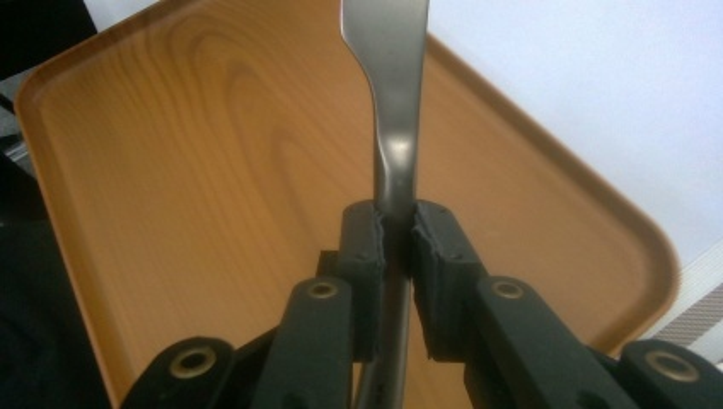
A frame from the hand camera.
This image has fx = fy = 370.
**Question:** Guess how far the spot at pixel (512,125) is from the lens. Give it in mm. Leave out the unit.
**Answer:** 225

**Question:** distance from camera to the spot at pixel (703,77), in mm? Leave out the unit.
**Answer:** 232

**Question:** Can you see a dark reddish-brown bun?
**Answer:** no

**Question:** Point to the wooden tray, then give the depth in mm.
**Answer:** (212,171), 238 mm

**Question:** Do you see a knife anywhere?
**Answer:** yes

